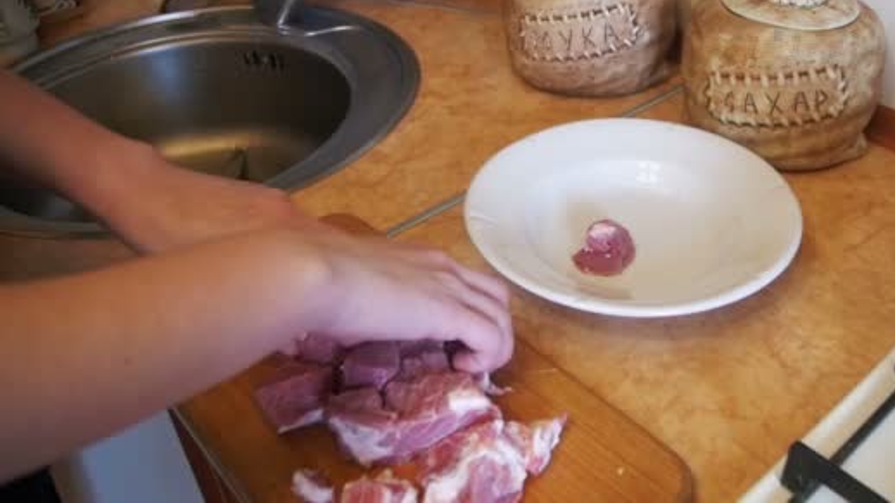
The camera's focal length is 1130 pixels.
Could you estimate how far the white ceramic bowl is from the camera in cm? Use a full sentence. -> The camera is separated from the white ceramic bowl by 83.6cm.
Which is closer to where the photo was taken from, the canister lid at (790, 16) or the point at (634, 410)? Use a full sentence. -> The nearer to the camera, of the canister lid at (790, 16) and the point at (634, 410), is the point at (634, 410).
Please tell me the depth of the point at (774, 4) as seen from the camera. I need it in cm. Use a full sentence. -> The point at (774, 4) is at a depth of 81.6cm.
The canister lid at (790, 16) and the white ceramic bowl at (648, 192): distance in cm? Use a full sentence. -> The canister lid at (790, 16) and the white ceramic bowl at (648, 192) are 16.2cm apart.
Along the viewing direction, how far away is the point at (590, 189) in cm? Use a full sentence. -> The point at (590, 189) lies at roughly 83.7cm from the camera.
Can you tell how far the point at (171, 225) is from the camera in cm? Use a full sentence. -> Seen from the camera, the point at (171, 225) lies at a depth of 68.4cm.
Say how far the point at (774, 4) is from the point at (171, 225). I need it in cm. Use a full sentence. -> The 3D distance between the point at (774, 4) and the point at (171, 225) comes to 44.5cm.
